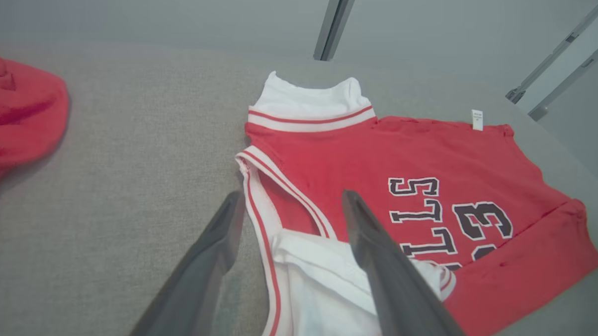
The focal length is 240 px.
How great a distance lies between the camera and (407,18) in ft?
2.310

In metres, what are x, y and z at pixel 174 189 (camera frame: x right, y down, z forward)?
(-0.099, 0.017, 0.193)

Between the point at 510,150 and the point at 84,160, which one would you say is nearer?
the point at 84,160

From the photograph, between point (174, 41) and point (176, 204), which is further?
point (174, 41)

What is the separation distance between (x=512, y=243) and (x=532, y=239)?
33mm

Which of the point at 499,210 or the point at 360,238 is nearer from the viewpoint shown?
the point at 360,238

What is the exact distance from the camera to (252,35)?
0.624 metres

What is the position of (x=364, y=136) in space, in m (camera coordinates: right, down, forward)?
(0.075, -0.036, 0.280)

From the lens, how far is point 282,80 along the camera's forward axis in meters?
0.322

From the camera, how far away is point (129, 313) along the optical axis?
13.8 centimetres

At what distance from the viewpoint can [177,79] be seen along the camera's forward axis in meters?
0.287

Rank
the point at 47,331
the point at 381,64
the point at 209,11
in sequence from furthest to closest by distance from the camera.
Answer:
the point at 381,64 → the point at 209,11 → the point at 47,331

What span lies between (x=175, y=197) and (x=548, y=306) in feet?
1.187

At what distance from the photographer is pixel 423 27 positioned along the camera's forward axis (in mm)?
739

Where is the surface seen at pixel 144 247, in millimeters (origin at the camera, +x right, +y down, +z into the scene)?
(-106, 54, 162)

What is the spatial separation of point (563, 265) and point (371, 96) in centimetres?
29.9

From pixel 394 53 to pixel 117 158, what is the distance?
826 millimetres

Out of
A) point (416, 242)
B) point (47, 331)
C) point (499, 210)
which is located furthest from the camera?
point (499, 210)

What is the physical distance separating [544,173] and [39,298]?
58.9 centimetres

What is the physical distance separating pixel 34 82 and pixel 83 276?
0.683ft

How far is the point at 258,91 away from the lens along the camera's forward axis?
0.305 meters

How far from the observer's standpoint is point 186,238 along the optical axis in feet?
0.564

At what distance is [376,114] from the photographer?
334mm
